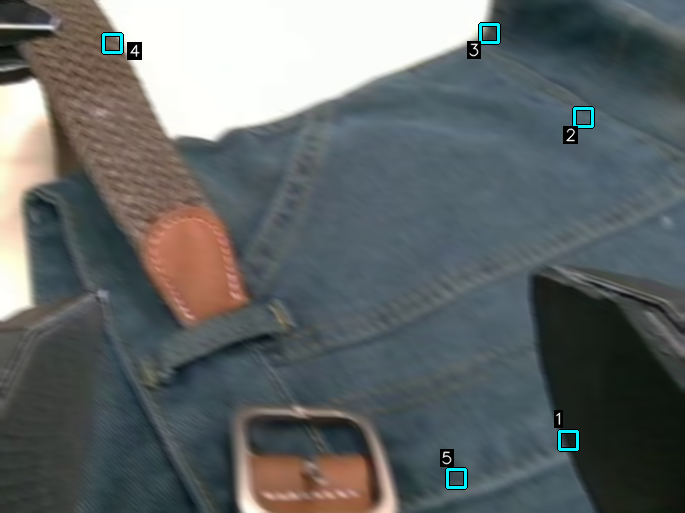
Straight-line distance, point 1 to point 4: 22.1 centimetres.
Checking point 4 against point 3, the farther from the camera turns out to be point 3.
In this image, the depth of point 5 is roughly 19.0 centimetres.
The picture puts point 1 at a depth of 9.2 centimetres.
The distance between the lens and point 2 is 31.9 centimetres.
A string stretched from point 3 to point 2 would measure 7.8 centimetres.
